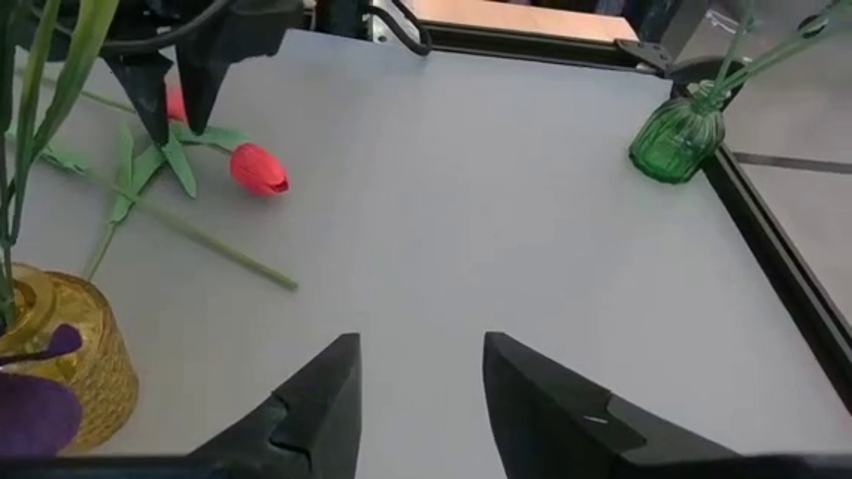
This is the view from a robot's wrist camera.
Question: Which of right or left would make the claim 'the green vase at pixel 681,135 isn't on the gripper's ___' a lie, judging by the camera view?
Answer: Right

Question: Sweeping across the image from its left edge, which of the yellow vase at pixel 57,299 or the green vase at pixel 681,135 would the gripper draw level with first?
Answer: The yellow vase

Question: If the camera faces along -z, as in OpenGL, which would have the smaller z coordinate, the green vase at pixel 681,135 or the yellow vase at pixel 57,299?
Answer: The green vase

